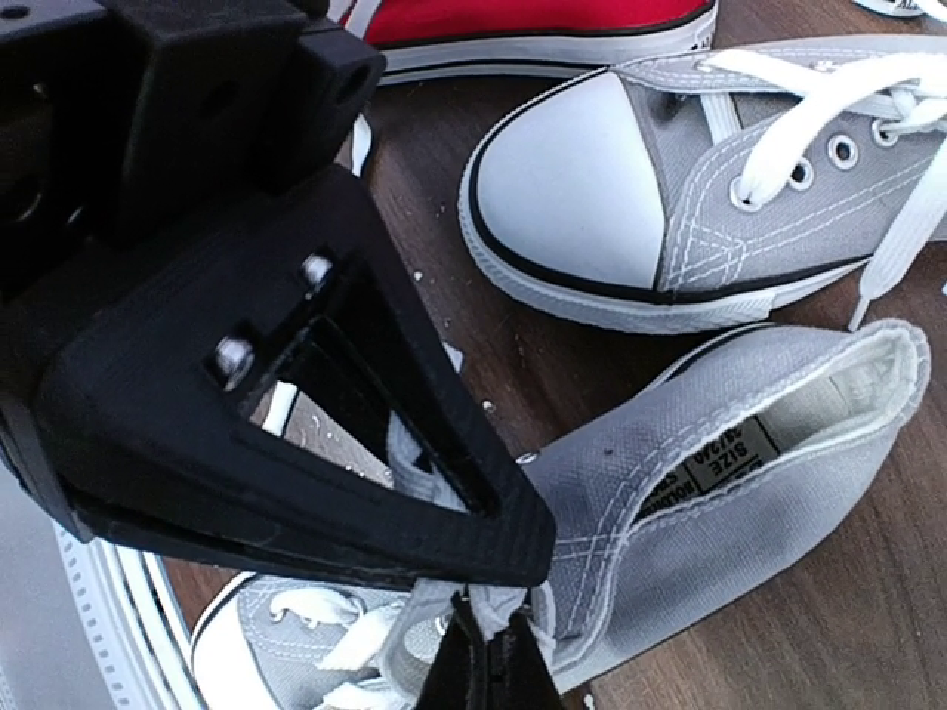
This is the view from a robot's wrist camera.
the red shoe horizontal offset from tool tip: 21 millimeters to the left
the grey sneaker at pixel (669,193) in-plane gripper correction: 45 millimeters to the right; 77 millimeters up
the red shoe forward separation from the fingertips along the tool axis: 135 millimeters
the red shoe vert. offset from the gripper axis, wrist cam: 130 millimeters up
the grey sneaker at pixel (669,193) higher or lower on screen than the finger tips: higher
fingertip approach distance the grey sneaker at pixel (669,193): 58 millimeters
